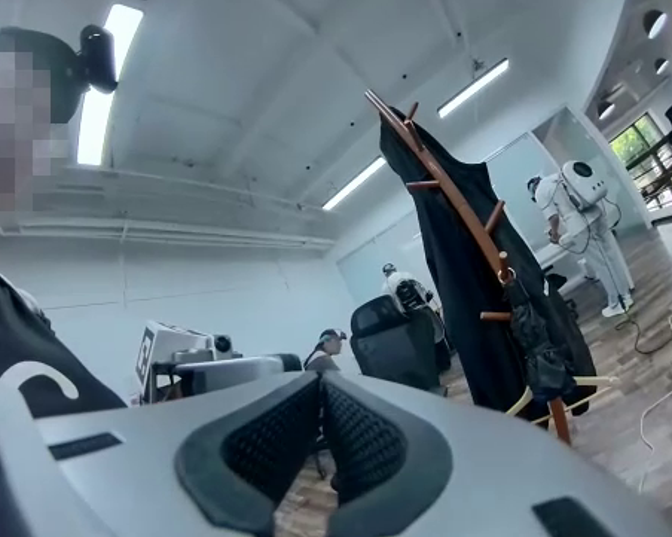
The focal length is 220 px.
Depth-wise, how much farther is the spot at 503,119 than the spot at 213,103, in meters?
Roughly 0.86m.
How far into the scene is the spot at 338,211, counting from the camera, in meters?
Roughly 4.73m.
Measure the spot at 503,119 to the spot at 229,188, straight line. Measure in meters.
Roughly 4.44m.
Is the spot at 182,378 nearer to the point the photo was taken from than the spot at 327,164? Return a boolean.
True
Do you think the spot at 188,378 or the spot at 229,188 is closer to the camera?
The spot at 188,378.
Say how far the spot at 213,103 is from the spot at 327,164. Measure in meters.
Roughly 2.13m.
